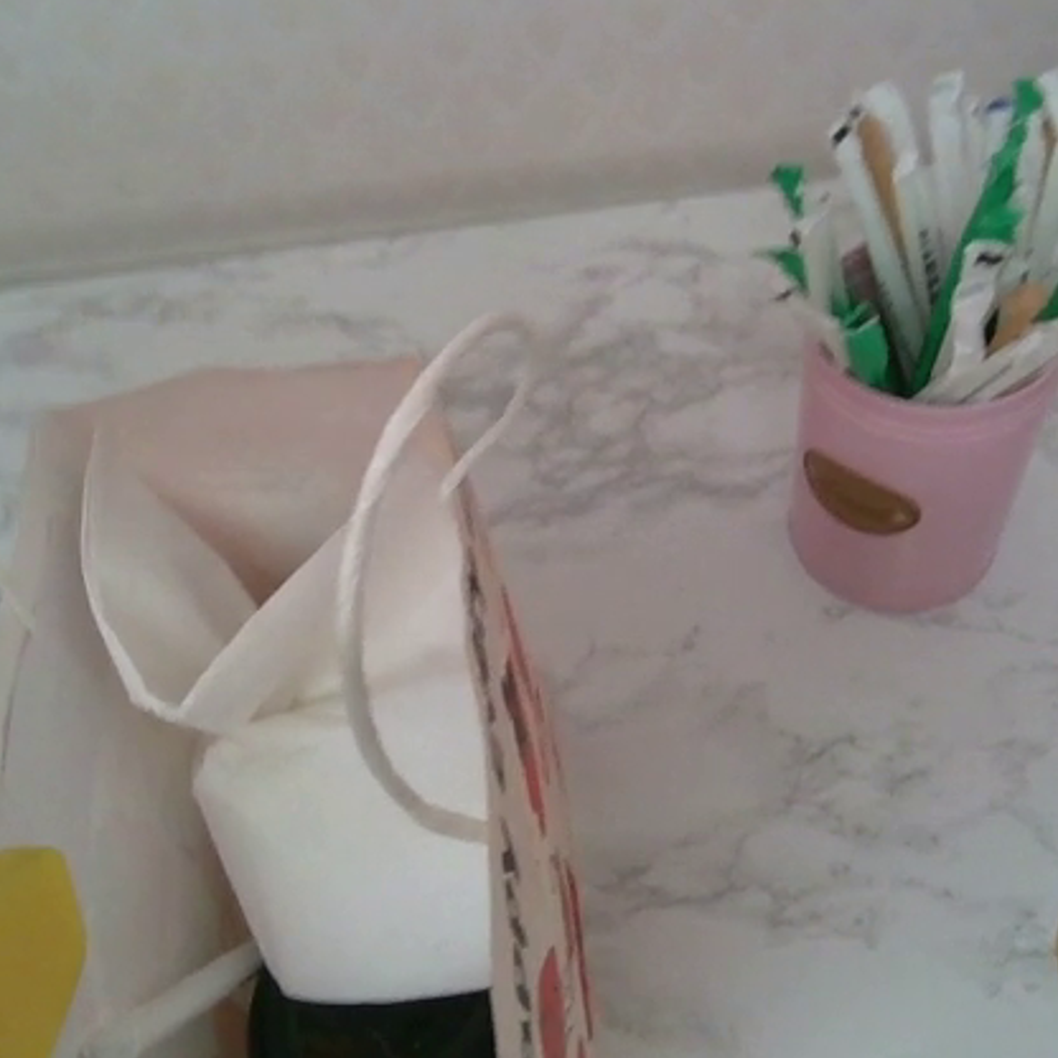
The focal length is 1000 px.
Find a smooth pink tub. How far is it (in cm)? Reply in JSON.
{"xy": [906, 484], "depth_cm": 41.6}
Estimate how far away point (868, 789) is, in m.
0.453
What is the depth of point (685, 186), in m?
0.720
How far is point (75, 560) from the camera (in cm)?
26.5
